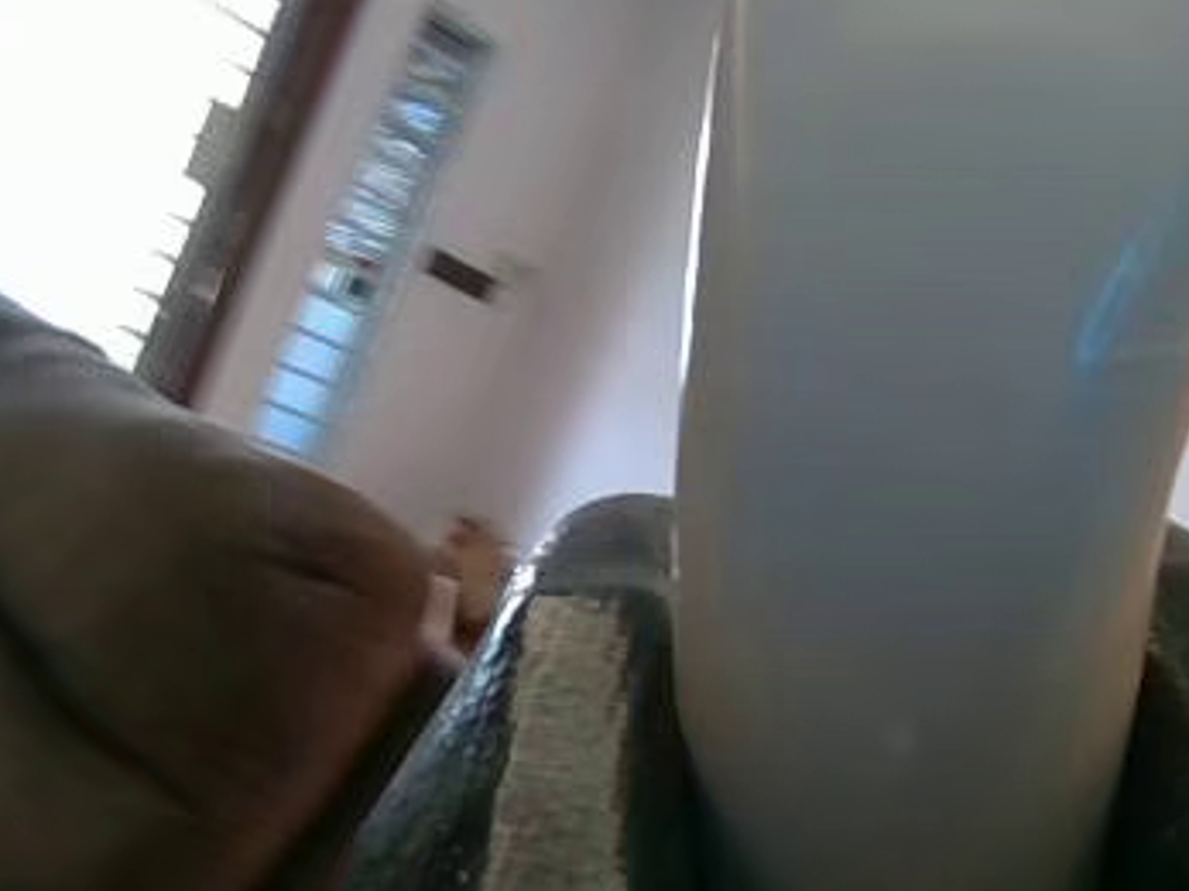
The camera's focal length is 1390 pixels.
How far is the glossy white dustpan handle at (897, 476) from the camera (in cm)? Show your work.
True span ~ 2.1 cm
Opposite edges: (686, 420), (1156, 546)
Span in pixels = sqrt((1156 - 686)**2 + (546 - 420)**2) = 487 px
Distance from the camera = focal length * true span / span in pixels = 1390 * 2.1 / 487 = 6.0 cm
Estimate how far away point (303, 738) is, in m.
0.888
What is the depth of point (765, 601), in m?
0.062
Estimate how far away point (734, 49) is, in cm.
6.5
